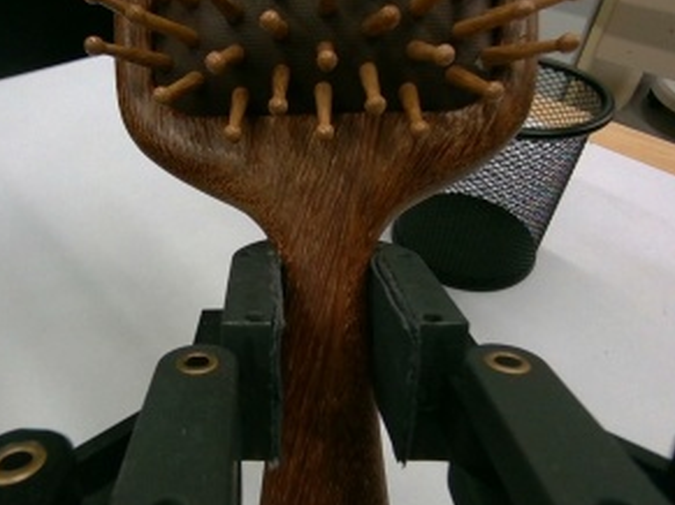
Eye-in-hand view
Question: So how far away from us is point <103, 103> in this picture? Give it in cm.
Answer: 40.3 cm

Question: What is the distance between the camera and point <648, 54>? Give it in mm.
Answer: 1297 mm

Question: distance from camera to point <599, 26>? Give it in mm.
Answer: 1332 mm

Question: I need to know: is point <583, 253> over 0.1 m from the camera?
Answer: yes

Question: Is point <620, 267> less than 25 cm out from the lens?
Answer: no

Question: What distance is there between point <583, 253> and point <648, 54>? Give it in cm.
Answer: 124.3 cm

